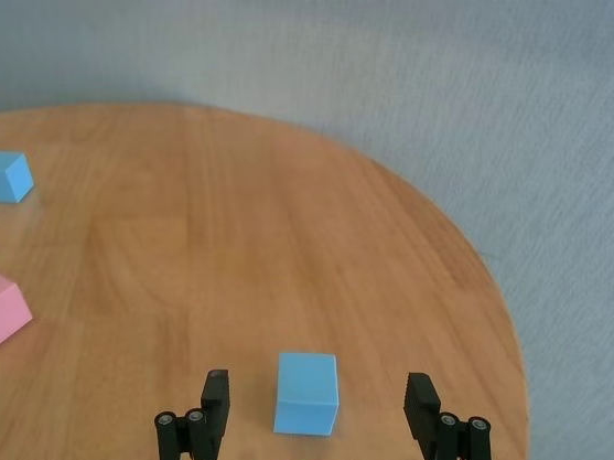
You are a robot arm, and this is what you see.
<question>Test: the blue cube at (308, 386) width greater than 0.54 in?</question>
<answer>Yes</answer>
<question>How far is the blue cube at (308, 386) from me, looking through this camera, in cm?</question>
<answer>21.2 cm</answer>
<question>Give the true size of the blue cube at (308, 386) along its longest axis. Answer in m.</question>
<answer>0.041 m</answer>
